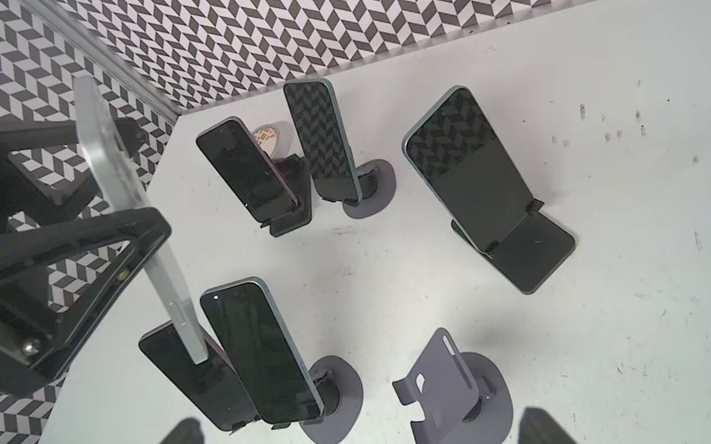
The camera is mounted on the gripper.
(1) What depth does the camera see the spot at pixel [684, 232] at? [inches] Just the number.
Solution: 14.8
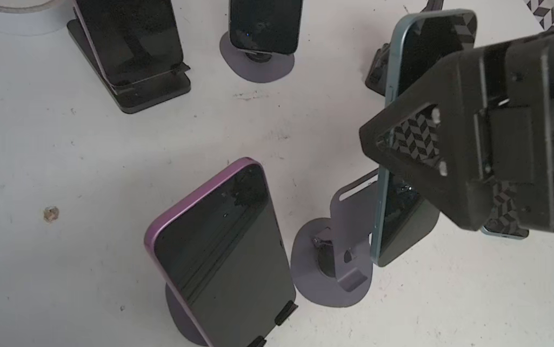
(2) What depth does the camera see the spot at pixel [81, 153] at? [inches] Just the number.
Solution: 14.3
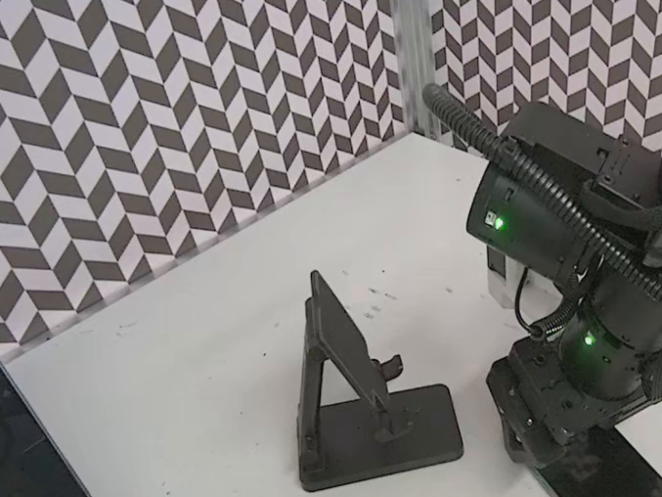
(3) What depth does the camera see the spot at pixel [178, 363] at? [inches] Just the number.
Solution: 23.5
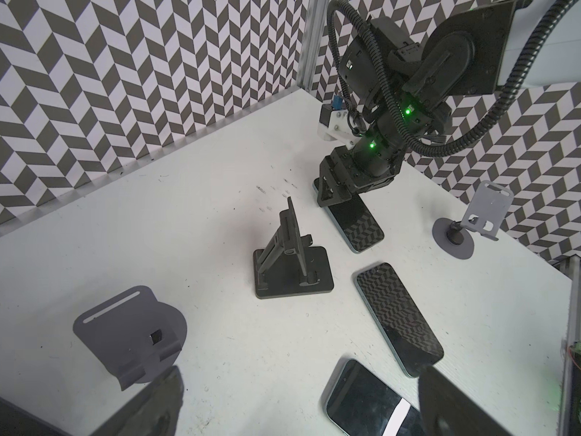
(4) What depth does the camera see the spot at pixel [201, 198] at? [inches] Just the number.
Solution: 16.1
